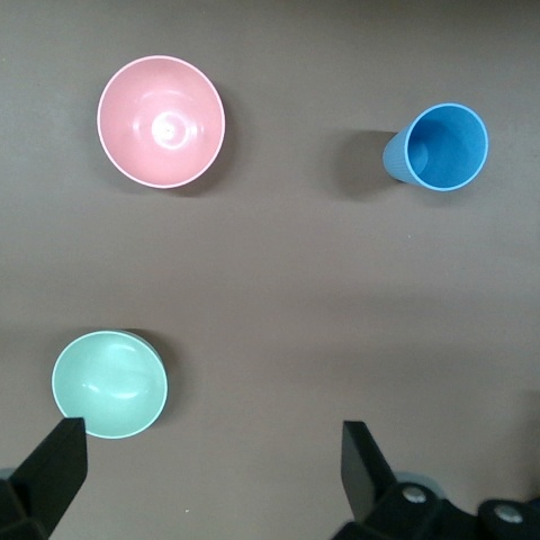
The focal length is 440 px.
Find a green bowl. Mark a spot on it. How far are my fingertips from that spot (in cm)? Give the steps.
Where the fingertips would meet: at (218, 430), depth ≈ 16.4 cm
Green bowl: at (110, 376), depth ≈ 55.7 cm
Ahead = object depth - fingertip depth = 55.7 - 16.4 = 39.3 cm
Right of the fingertips ≈ -16.4 cm
Down from the fingertips ≈ 7.4 cm
Straight-line distance = √(ahead² + right² + down²) = √(39.3² + (-16.4)² + 7.4²) = 43.2 cm
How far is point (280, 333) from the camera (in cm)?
55.8
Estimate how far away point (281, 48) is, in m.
0.50
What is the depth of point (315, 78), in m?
0.51
